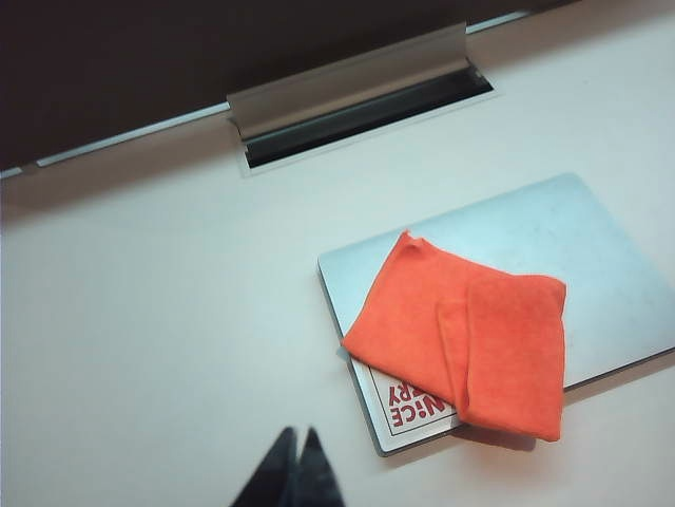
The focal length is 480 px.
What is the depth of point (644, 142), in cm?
61.4
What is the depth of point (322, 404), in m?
0.474
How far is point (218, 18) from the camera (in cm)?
63.4
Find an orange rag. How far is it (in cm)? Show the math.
Location: (465, 330)
Endpoints: (364, 304), (563, 367)
Size in pixels = √((563 − 364)² + (367 − 304)²) = 209 px
Actual size ≈ 19.0 cm
Distance from the camera = focal length × actual size ÷ size in pixels = 480 × 19.0 ÷ 209 = 43.6 cm
